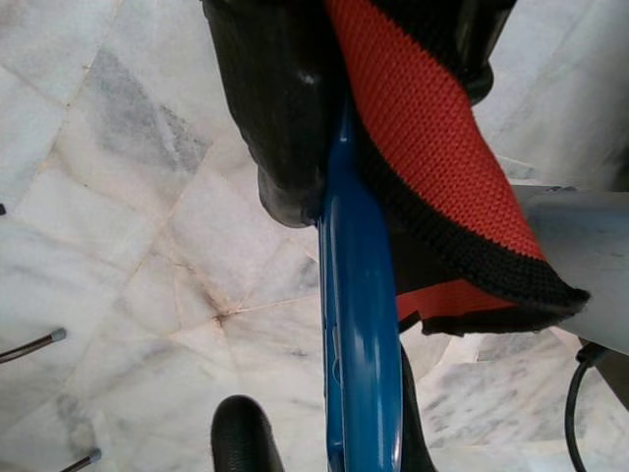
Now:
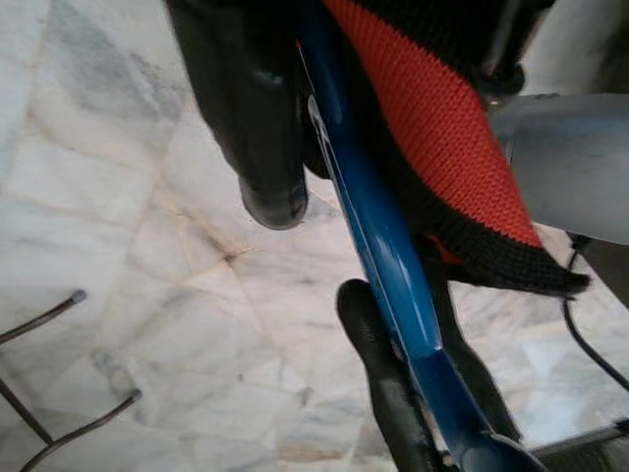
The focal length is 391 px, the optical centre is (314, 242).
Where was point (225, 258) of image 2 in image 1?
[217, 316]
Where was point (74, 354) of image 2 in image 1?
[39, 397]
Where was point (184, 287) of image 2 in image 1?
[169, 341]
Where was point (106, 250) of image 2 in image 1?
[98, 290]
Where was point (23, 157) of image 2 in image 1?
[37, 187]
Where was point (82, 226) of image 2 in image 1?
[78, 262]
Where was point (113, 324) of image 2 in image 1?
[88, 370]
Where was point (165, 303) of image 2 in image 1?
[147, 355]
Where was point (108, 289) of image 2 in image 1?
[91, 332]
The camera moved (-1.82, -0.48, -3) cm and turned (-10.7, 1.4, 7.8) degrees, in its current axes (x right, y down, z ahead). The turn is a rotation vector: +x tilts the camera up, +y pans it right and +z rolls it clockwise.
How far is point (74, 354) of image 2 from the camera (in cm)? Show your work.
Same point in image 1: (39, 397)
Lens distortion: small
Corrected for the turn = (39, 397) rotated by (10.7, -1.4, -7.8) degrees = (60, 354)
Disparity in x = 60 - 74 = -14 px
Pixels from centre = 60 - 314 = -254 px
Depth = (focal length × move right - pixels from centre × move ahead) / disparity = (391 × (-1.82) - (-254) × (-3)) / (-14) = (-711.62 - 762) / (-14) = -1473.62 / (-14) = 105.3 cm
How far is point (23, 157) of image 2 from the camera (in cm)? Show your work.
Same point in image 1: (37, 187)
Lens distortion: small
Corrected for the turn = (37, 187) rotated by (10.7, -1.4, -7.8) degrees = (2, 150)
Disparity in x = 2 - 23 = -21 px
Pixels from centre = 2 - 314 = -312 px
Depth = (focal length × move right - pixels from centre × move ahead) / disparity = (391 × (-1.82) - (-312) × (-3)) / (-21) = (-711.62 - 936) / (-21) = -1647.62 / (-21) = 78.5 cm
